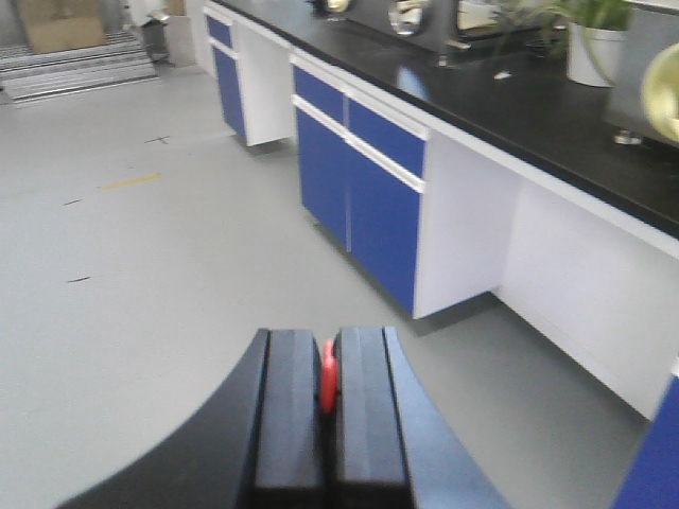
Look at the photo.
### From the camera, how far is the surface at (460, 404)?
4.5 feet

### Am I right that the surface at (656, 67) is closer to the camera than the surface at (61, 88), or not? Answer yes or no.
yes

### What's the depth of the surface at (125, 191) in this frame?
7.8 feet

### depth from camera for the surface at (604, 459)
4.0 feet

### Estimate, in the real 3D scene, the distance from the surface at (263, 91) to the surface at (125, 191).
2.6 feet

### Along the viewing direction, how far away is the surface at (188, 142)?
9.3 feet

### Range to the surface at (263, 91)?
8.1 feet

